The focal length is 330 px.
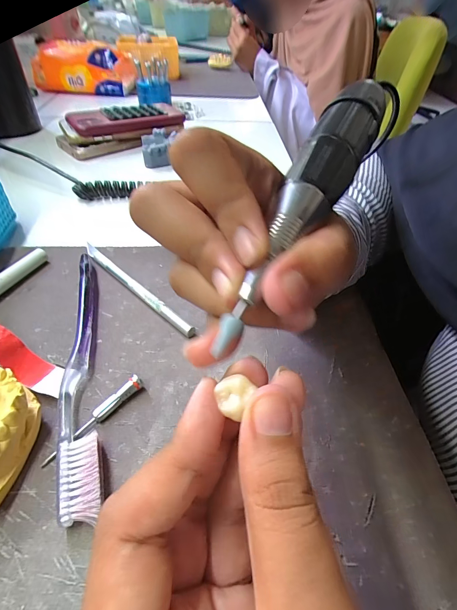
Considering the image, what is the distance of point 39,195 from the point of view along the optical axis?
364mm

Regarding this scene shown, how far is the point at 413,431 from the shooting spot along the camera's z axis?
180 mm

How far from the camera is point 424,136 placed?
244mm

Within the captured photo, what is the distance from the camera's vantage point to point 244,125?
55.9 cm

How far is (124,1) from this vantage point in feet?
4.637

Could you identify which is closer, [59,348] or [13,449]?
[13,449]

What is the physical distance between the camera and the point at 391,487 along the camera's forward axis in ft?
0.524

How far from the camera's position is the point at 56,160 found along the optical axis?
0.442m

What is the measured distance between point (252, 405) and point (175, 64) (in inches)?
33.11

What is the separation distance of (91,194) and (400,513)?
35.9 centimetres

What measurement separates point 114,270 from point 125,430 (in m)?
0.131

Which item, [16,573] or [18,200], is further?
[18,200]

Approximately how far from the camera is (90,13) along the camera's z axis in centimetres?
104.9

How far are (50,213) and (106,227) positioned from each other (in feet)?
0.204

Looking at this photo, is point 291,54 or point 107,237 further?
point 291,54

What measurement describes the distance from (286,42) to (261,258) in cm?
98.7

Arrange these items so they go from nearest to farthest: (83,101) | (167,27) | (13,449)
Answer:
(13,449), (83,101), (167,27)

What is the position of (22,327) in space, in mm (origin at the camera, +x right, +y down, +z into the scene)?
(-136, 15, 219)

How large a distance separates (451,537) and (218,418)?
0.137 meters

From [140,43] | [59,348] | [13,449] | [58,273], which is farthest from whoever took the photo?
[140,43]

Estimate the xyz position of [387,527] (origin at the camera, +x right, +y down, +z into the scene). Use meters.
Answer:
(0.071, 0.099, 0.148)

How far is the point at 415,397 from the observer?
0.421 meters

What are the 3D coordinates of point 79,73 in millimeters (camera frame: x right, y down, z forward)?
(-266, -411, 591)
